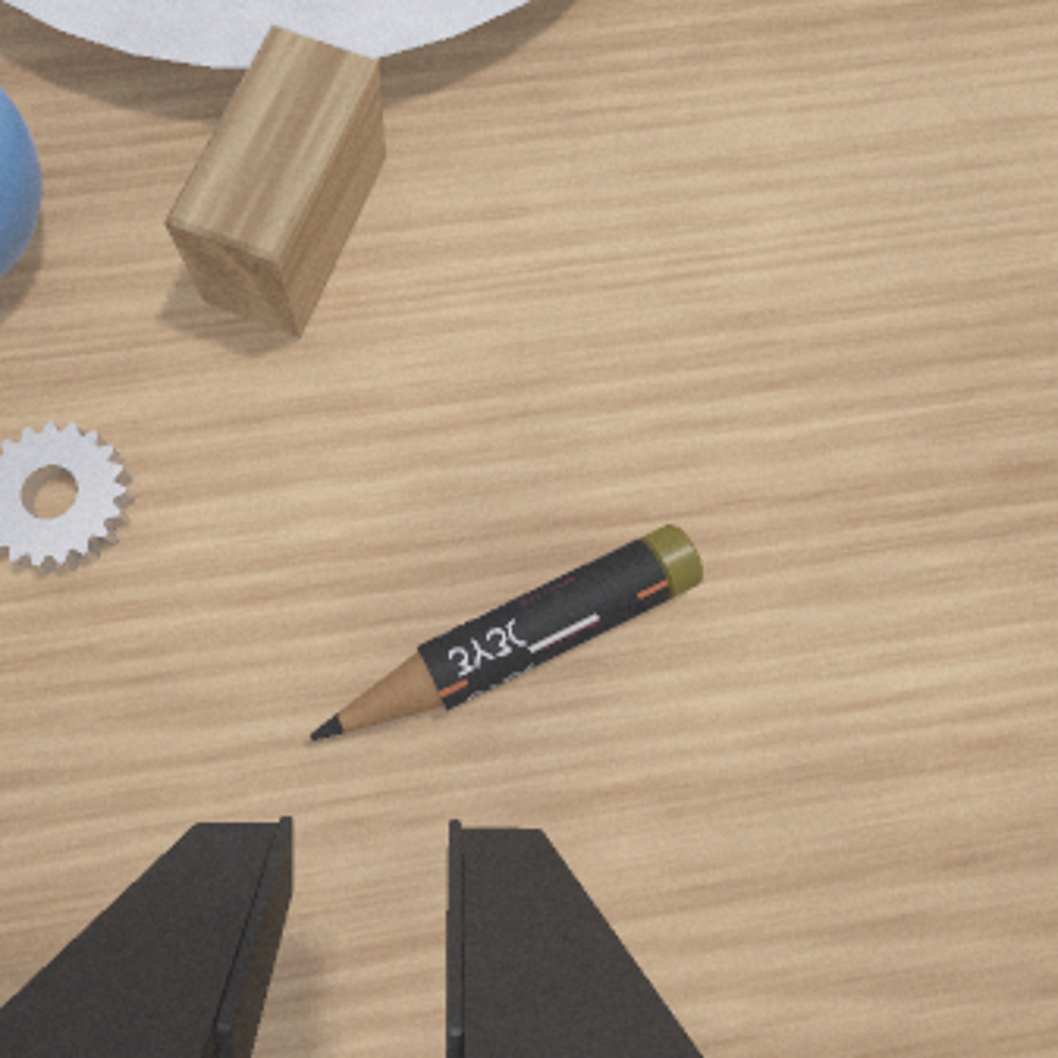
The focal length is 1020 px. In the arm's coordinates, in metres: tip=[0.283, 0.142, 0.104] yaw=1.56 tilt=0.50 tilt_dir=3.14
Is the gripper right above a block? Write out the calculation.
Block: pixel (280, 180)
Where the gripper would land: (408, 818)
Error right in the image ≈ -0.030 m
Error up in the image ≈ 0.122 m
Image right, in the arm's axes = (cos(yaw), sin(yaw)) = (cos(1.56), sin(1.56)) = (0.011, 1.000)
Image up, in the arm's axes = (-sin(yaw), cos(yaw)) = (-1.000, 0.011)
Move = error right × image right + error up × image up = -0.030 × (0.011, 1.000) + 0.122 × (-1.000, 0.011) = (-0.122, -0.029) m
Target = tip + move = (0.283, 0.142) + (-0.122, -0.029) = (0.161, 0.113) m
Distance to move = √((-0.122)² + (-0.029)²) = 0.125 m
Lined up (within 0.02 m)? 0.125 ≥ 0.02, so no
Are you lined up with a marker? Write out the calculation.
Marker: pixel (529, 629)
Where the gripper would land: (408, 818)
Error right in the image ≈ 0.023 m
Error up in the image ≈ 0.036 m
Image right, in the arm's axes = (cos(yaw), sin(yaw)) = (cos(1.56), sin(1.56)) = (0.011, 1.000)
Image up, in the arm's axes = (-sin(yaw), cos(yaw)) = (-1.000, 0.011)
Move = error right × image right + error up × image up = 0.023 × (0.011, 1.000) + 0.036 × (-1.000, 0.011) = (-0.036, 0.023) m
Target = tip + move = (0.283, 0.142) + (-0.036, 0.023) = (0.247, 0.165) m
Distance to move = √((-0.036)² + 0.023²) = 0.043 m
Lined up (within 0.02 m)? 0.043 ≥ 0.02, so no
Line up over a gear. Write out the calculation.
Gear: pixel (29, 475)
Where the gripper would land: (408, 818)
Error right in the image ≈ -0.084 m
Error up in the image ≈ 0.067 m
Image right, in the arm's axes = (cos(yaw), sin(yaw)) = (cos(1.56), sin(1.56)) = (0.011, 1.000)
Image up, in the arm's axes = (-sin(yaw), cos(yaw)) = (-1.000, 0.011)
Move = error right × image right + error up × image up = -0.084 × (0.011, 1.000) + 0.067 × (-1.000, 0.011) = (-0.068, -0.083) m
Target = tip + move = (0.283, 0.142) + (-0.068, -0.083) = (0.215, 0.059) m
Distance to move = √((-0.068)² + (-0.083)²) = 0.107 m
Lined up before the move (within 0.02 m)? 0.107 ≥ 0.02, so no
